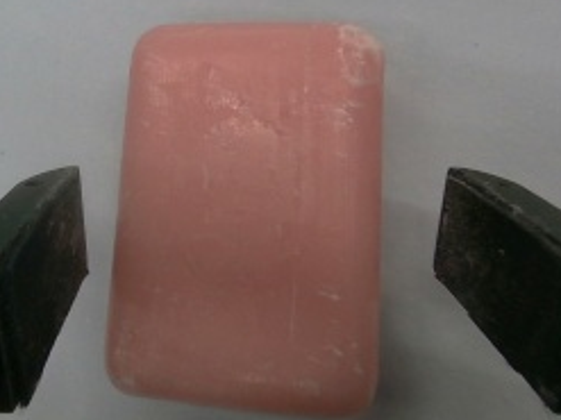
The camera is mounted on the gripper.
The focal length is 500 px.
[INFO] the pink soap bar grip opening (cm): 5.1
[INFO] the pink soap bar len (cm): 7.4
